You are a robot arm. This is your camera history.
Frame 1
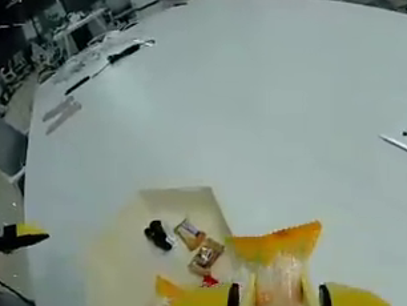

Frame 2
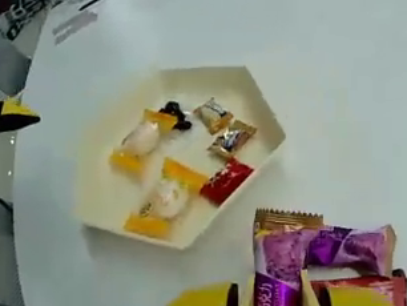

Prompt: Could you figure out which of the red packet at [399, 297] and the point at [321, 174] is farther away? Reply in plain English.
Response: The point at [321, 174], by depth.

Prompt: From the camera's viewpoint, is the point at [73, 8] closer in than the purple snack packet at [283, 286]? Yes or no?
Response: no

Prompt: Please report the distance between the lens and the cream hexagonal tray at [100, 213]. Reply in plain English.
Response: Around 9.8in.

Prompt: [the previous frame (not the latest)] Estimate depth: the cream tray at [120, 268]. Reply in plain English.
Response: Estimated at 13.3in.

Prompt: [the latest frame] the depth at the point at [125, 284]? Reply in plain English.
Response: Depth: 8.3in.

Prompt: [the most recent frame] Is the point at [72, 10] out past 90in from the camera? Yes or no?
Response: no

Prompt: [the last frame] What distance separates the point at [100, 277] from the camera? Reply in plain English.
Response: That's 8.7in.

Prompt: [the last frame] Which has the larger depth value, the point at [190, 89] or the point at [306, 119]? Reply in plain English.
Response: It's the point at [190, 89].

